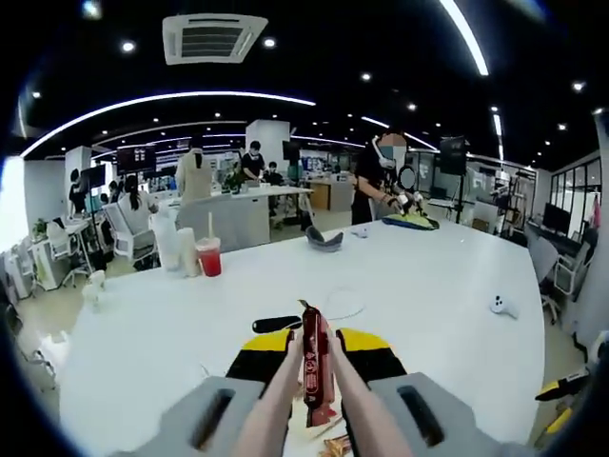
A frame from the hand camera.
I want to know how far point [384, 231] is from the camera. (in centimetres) It's 116.3 cm away.
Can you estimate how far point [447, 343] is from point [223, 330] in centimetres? Approximately 54.6 cm.
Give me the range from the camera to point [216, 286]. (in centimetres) Point [216, 286] sits about 59.3 cm away.
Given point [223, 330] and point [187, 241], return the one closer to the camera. Point [223, 330] is the nearer one.
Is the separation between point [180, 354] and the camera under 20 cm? no
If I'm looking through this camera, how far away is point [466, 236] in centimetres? Approximately 109.5 cm.
